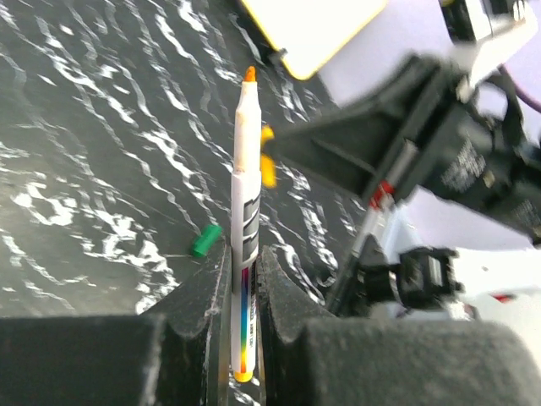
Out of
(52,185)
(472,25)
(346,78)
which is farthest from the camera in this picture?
(346,78)

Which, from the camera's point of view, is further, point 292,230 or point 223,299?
point 292,230

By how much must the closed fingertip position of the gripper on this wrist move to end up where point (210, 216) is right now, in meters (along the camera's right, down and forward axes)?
(-0.055, -0.005, 0.252)

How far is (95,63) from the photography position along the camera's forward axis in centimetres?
33.6

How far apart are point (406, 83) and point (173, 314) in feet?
0.664

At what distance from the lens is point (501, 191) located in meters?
0.248

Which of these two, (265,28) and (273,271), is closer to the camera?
(273,271)

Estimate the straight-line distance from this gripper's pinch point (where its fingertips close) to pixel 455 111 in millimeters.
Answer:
156

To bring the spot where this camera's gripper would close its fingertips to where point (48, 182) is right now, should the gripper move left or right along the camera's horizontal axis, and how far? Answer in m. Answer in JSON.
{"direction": "left", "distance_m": 0.166}

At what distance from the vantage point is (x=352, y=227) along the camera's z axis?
636mm

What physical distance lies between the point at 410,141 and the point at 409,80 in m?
0.036

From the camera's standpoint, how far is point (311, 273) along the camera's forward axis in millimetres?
515

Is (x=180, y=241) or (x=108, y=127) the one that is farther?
(x=180, y=241)

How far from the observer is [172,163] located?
1.235ft

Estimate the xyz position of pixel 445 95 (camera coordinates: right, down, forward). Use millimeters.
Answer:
(103, -64, 221)

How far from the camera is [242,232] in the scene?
12.2 cm

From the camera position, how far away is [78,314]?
0.284 metres

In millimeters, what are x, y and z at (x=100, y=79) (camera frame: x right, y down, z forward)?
(-161, -116, 336)

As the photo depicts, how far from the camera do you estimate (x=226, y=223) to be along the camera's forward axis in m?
0.414

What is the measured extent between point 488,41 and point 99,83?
31.0cm

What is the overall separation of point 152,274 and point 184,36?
0.288 metres

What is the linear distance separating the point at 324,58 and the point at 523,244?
559 millimetres

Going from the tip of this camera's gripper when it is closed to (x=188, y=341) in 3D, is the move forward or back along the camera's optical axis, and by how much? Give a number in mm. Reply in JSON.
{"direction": "back", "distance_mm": 106}

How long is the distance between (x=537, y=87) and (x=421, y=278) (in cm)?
36.7

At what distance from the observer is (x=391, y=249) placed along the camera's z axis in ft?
2.389

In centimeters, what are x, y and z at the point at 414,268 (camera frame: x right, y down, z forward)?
(20.2, 9.3, 52.5)

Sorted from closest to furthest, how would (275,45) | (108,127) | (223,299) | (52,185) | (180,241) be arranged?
(223,299), (52,185), (108,127), (180,241), (275,45)
